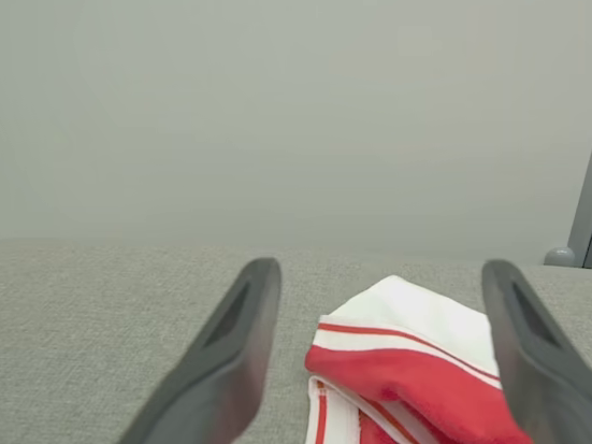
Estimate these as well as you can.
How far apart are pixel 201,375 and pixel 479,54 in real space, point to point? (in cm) 58.1 cm.
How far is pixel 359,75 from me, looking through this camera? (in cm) 61.5 cm.
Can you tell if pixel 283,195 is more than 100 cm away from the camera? No.
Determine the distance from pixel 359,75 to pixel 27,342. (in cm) 44.0 cm.
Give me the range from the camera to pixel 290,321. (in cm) 32.1 cm.
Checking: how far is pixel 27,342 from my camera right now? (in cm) 31.9 cm.
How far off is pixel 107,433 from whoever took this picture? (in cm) 25.0 cm.
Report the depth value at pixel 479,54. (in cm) 57.4 cm.
